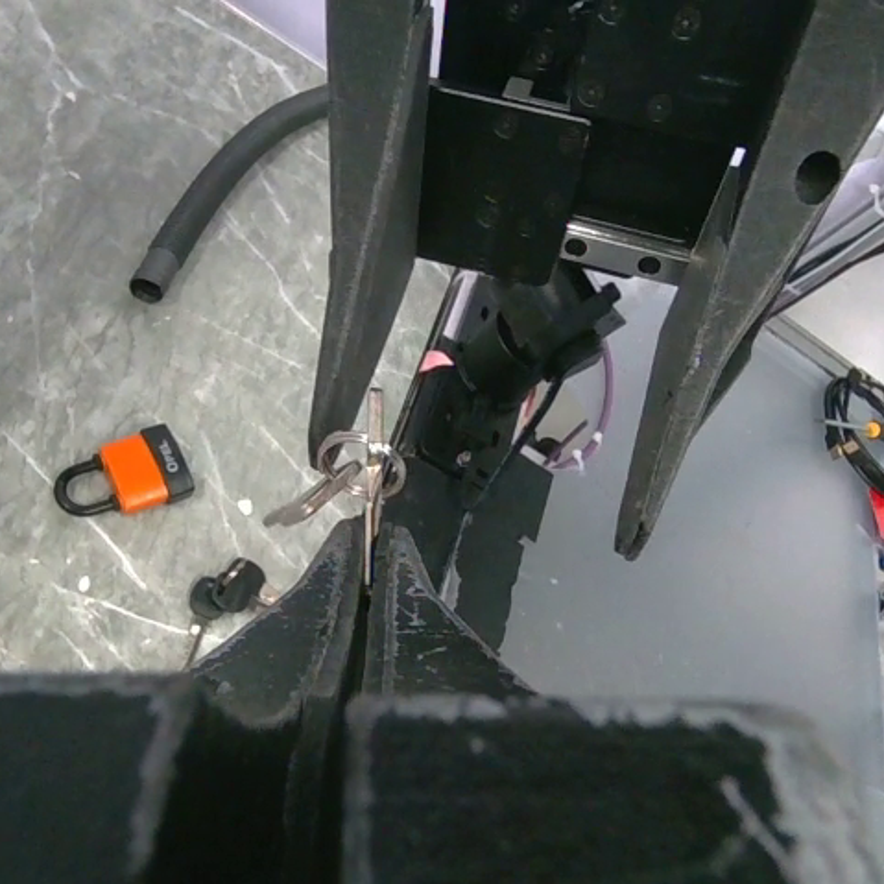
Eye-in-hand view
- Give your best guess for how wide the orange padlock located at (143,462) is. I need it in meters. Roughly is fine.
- 0.04 meters
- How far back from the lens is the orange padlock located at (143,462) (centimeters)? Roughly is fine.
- 46 centimeters
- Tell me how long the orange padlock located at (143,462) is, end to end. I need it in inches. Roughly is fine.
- 3 inches
